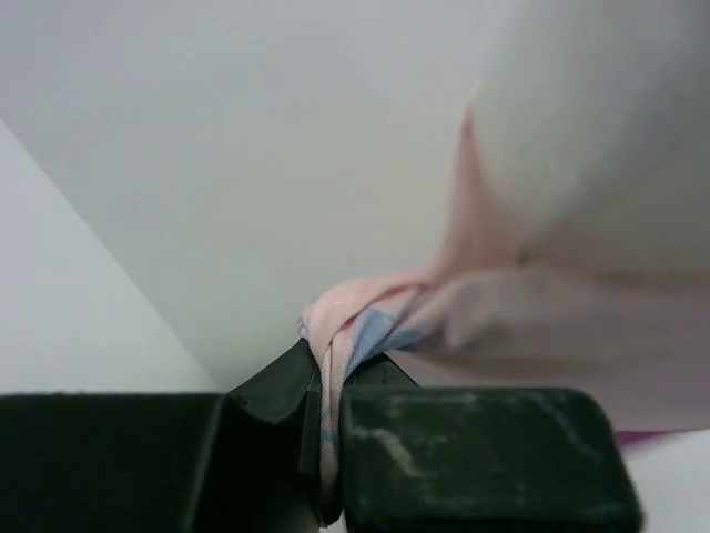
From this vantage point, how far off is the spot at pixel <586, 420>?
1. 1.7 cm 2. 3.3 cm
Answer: 2
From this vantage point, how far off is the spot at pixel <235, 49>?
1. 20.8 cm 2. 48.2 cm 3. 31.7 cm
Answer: 2
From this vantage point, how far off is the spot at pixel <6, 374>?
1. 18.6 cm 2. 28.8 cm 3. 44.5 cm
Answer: 3
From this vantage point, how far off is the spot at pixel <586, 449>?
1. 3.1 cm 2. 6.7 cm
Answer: 1
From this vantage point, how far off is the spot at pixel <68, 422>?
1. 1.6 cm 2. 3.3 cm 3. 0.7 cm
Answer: 2
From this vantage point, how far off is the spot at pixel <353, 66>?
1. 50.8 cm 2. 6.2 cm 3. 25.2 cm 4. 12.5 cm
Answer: 1
